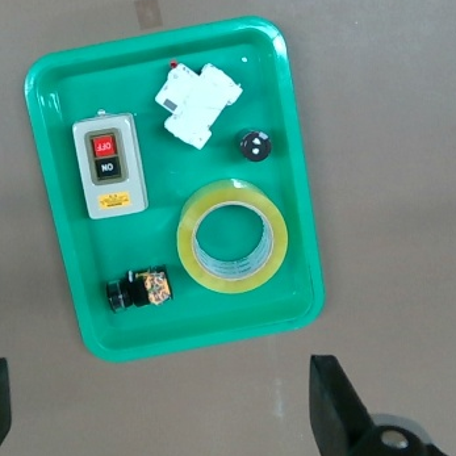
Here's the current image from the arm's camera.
Prompt: State whether the green tray at (x=117, y=76) lies to the right or left of the tape at (x=246, y=273) as seen in the image.
Response: left

Prompt: Which direction on screen, down or up, brings the green tray at (x=117, y=76) to the tape at (x=246, y=273)?
Response: down

Prompt: Would a 600 millimetres advance along the gripper axis leave the fingertips short of the level of the tape at (x=246, y=273)?
Response: no

